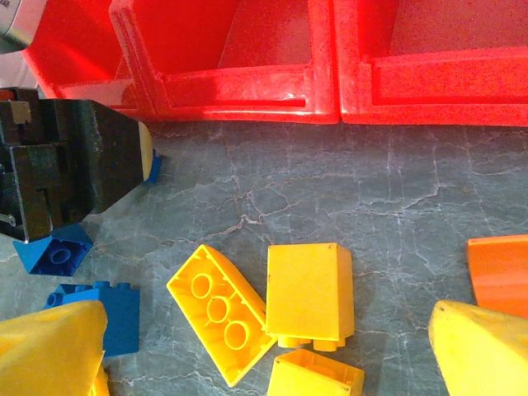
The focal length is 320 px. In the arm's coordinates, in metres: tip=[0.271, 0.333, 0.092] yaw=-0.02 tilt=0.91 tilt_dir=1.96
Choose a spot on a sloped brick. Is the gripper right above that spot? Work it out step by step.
Sloped brick: pixel (219, 309)
Spot straight below the gripper: (317, 315)
Gap right in the image ≈ -0.056 m
Gap up in the image ≈ 0.003 m
Image right, in the arm's axes = (cos(yaw), sin(yaw)) = (cos(-0.02), sin(-0.02)) = (1.000, -0.020)
Image up, in the arm's axes = (-sin(yaw), cos(yaw)) = (0.020, 1.000)
Move = gap right * image right + gap up * image up = -0.056 * (1.000, -0.020) + 0.003 * (0.020, 1.000) = (-0.056, 0.004) m
Target = tip + move = (0.271, 0.333) + (-0.056, 0.004) = (0.215, 0.337) m
Length of the move = sqrt((-0.056)^2 + 0.004^2) = 0.056 m
Lined up (within 0.02 m)? 0.056 >= 0.02, so no
